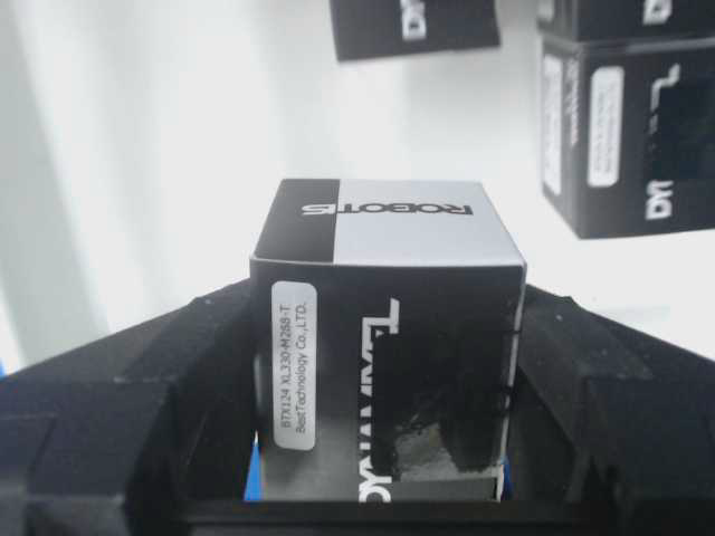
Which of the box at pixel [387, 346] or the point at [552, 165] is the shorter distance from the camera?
box at pixel [387, 346]
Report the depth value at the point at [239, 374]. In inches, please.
5
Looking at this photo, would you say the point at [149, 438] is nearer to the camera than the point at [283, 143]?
Yes.
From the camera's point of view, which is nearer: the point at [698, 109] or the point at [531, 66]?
point at [698, 109]
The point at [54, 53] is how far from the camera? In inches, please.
10
